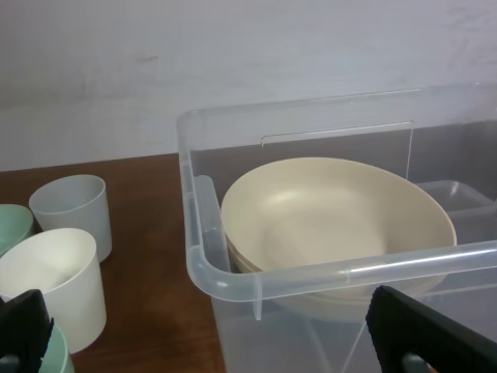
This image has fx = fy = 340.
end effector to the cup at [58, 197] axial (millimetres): 253
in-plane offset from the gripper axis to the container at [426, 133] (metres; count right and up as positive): 0.27, -0.05
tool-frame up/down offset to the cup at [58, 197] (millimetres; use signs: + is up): -99
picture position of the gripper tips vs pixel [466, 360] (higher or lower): higher
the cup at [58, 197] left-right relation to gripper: left
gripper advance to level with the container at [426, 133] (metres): 0.34
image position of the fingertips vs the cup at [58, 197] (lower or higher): lower
